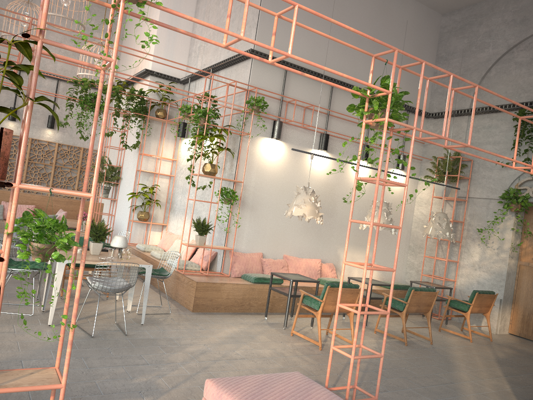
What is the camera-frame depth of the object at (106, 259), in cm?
617.3
